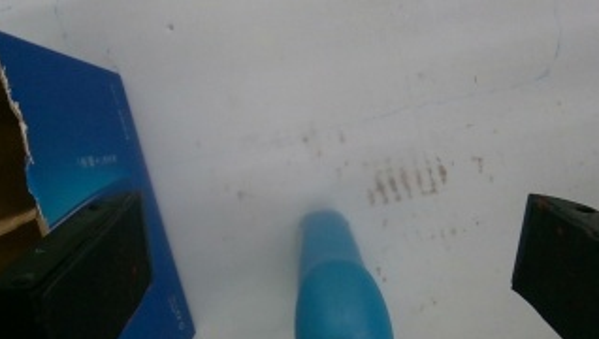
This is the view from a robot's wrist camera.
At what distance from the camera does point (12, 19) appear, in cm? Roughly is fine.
34 centimeters.

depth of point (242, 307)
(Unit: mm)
374 millimeters.

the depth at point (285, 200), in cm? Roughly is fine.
37 centimeters.

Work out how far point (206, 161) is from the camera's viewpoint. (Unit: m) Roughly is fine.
0.36 meters.

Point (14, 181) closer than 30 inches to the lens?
Yes.

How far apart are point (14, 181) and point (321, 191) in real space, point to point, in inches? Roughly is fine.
10 inches.

